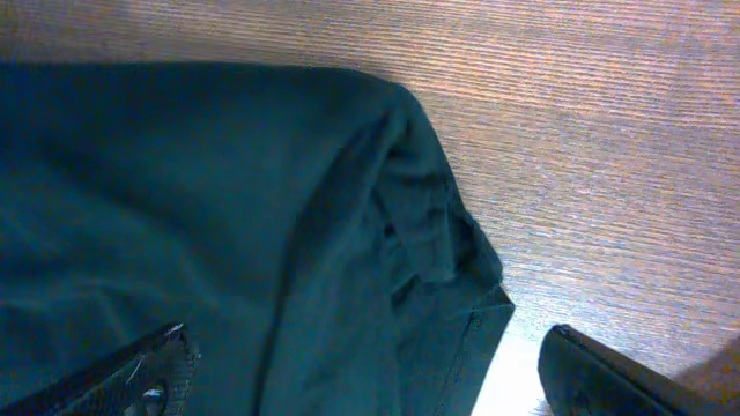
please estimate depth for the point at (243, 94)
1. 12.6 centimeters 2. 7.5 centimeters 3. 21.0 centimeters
3. 21.0 centimeters
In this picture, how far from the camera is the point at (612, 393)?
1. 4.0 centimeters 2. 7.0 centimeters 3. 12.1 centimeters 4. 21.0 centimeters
2. 7.0 centimeters
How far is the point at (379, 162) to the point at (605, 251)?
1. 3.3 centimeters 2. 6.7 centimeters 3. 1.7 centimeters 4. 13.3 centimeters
4. 13.3 centimeters
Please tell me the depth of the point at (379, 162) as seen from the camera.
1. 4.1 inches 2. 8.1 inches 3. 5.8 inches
2. 8.1 inches
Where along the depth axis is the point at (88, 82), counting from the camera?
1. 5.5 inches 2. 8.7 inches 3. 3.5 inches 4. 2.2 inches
2. 8.7 inches
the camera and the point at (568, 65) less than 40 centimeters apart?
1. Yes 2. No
1. Yes
